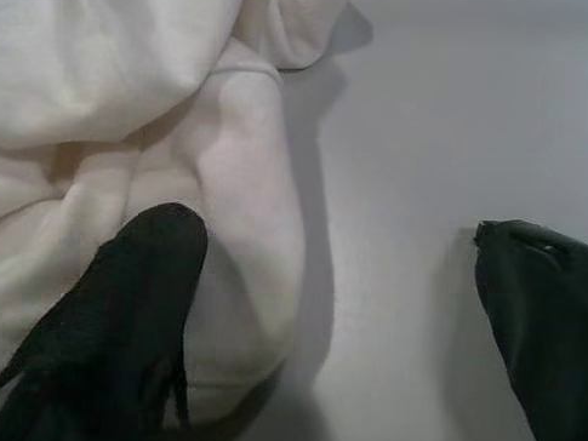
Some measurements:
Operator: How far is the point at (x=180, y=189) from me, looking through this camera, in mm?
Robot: From the viewpoint of this photo, the point at (x=180, y=189) is 115 mm away.
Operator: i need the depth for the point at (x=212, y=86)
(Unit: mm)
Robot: The z-distance from the camera to the point at (x=212, y=86) is 111 mm.
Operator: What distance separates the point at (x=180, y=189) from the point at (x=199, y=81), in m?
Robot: Going straight from the point at (x=180, y=189) to the point at (x=199, y=81) covers 0.025 m.
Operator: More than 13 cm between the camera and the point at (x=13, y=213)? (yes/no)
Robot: No.
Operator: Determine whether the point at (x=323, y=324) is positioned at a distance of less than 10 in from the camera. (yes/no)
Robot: Yes.
